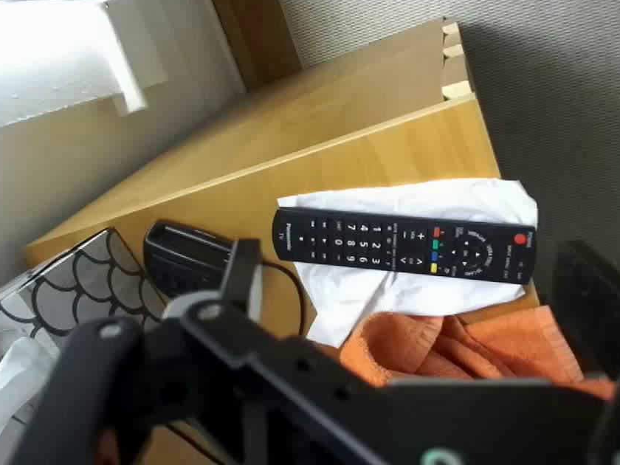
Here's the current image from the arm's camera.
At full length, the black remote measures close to 212mm.
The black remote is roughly 49mm across.
